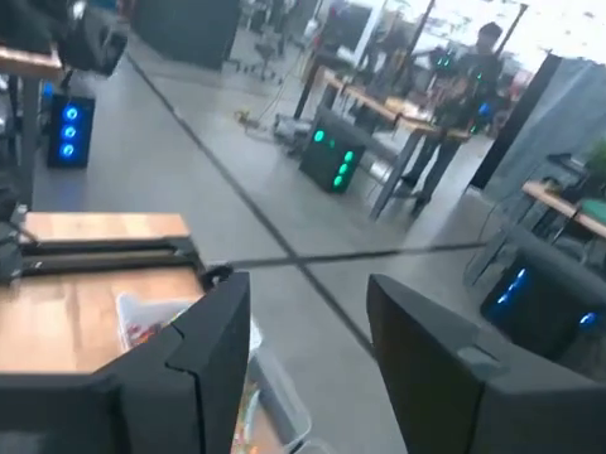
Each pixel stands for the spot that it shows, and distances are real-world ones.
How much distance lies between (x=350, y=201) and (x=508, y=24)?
1962mm

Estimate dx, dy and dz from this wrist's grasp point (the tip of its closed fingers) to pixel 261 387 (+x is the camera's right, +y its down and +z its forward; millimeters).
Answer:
(-64, 225, 500)

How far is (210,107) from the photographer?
4.518 meters

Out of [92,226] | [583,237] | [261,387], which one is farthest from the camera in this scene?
[583,237]

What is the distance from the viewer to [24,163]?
1729mm

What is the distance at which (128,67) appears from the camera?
4.802 meters

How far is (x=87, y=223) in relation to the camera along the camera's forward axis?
804 mm

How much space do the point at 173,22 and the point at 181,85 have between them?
92.2 cm

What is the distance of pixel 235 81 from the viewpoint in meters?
5.747

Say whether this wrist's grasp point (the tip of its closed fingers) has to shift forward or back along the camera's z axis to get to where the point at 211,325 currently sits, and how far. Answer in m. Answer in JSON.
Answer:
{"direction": "back", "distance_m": 0.036}

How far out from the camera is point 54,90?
2225 millimetres

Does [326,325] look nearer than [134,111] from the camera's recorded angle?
Yes

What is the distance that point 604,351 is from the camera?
291.9 centimetres

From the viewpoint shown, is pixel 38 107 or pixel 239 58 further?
pixel 239 58

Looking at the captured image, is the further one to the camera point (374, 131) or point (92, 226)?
point (374, 131)

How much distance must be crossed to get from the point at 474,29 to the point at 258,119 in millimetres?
2316

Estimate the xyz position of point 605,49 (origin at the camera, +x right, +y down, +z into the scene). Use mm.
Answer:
(3137, -1851, 4475)

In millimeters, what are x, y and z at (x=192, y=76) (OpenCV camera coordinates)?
(-1492, -2028, 5325)

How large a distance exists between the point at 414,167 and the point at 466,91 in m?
0.769

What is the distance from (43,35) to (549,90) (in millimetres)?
5596

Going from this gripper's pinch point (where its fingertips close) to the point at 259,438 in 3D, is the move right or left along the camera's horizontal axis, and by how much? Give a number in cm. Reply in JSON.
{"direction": "left", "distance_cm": 6.3}

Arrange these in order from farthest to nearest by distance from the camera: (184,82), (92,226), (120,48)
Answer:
(184,82) → (92,226) → (120,48)

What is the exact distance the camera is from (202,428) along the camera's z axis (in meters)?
0.066

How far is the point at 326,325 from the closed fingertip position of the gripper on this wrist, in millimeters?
2126

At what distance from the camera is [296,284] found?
7.813 ft

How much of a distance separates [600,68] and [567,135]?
718mm

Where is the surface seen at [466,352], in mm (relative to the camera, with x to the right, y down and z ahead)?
(26, 20, 68)
